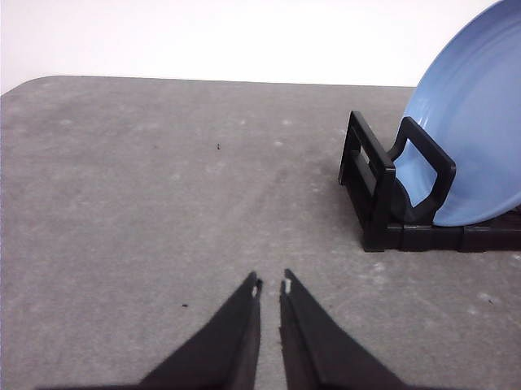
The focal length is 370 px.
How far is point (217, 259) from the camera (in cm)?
29.5
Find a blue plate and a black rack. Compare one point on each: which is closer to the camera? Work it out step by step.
Blue plate: pixel (466, 101), depth: about 35.9 cm
Black rack: pixel (393, 225), depth: about 30.9 cm
Compare the depths: 30.9 < 35.9
Closer to the camera: black rack
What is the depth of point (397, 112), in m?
0.601
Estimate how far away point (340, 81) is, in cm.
71.3
